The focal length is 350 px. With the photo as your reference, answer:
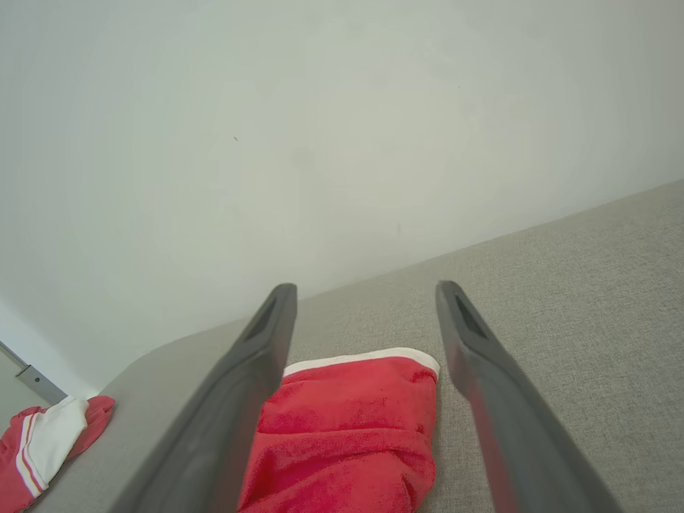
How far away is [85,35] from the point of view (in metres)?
0.614

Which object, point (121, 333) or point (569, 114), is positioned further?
point (121, 333)

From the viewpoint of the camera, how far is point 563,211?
0.516 metres

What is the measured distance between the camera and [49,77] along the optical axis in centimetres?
66.6

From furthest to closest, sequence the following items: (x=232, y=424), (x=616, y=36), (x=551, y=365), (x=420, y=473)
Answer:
(x=616, y=36) → (x=551, y=365) → (x=420, y=473) → (x=232, y=424)

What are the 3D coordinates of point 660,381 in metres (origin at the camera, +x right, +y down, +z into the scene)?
(0.183, 0.071, 0.171)

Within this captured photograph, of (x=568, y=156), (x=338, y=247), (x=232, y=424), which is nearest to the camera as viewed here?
(x=232, y=424)

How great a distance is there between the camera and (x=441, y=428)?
218 millimetres

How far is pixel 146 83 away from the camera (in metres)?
0.621

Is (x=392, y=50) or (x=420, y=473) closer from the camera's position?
(x=420, y=473)

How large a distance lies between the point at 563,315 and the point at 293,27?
1.693ft

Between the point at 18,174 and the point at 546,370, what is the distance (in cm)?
102.9

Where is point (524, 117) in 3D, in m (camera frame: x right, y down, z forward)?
(0.260, -0.199, 0.479)

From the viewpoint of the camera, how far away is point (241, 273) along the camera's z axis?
0.743 metres

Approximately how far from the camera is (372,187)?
58.9 cm

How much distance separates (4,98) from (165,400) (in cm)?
69.0

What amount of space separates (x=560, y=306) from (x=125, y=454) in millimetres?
471

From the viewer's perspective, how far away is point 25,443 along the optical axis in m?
0.467

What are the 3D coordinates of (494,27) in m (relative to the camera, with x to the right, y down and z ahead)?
(0.198, -0.298, 0.445)

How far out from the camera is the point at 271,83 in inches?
22.13

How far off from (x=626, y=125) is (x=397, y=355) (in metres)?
0.476

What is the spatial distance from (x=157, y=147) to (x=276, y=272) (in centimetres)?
30.7
